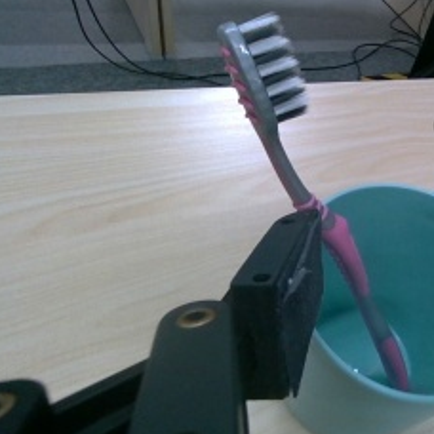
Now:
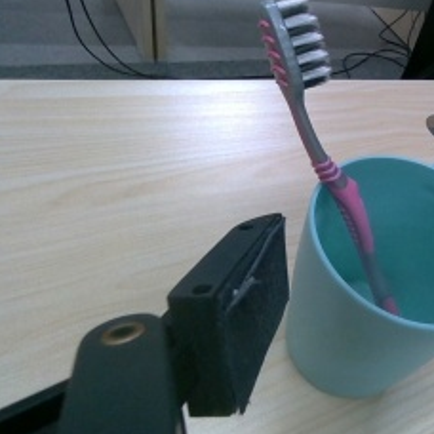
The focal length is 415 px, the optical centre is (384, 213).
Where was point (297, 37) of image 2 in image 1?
[266, 64]
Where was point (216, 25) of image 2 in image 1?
[223, 20]
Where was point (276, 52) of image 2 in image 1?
[241, 84]
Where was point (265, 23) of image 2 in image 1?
[226, 52]
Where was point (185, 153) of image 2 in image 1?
[174, 170]
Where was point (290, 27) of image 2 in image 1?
[256, 54]
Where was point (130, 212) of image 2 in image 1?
[113, 239]
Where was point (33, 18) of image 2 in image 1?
[42, 18]
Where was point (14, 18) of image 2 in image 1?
[24, 18]
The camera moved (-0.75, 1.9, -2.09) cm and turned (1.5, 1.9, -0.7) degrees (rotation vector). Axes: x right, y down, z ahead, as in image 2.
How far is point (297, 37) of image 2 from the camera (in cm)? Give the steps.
In image 1: (266, 64)
Lens distortion: small
Without the rotation = (266, 64) rotated by (-1.5, -1.9, 0.7) degrees = (254, 73)
Disparity in x = 254 - 297 = -43 px
Pixels from centre = 254 - 384 = -130 px
Depth = (focal length * move right - pixels from centre * move ahead) / disparity = (415 * (-0.75) - (-130) * (-2.09)) / (-43) = (-311.25 - 271.7) / (-43) = -582.95 / (-43) = 13.6 cm
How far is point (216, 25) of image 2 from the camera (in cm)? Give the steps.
In image 1: (223, 20)
Lens distortion: small
Without the rotation = (223, 20) rotated by (-1.5, -1.9, 0.7) degrees = (211, 29)
Disparity in x = 211 - 216 = -5 px, too small to triangulate
Depth by eye: about 157.8 cm
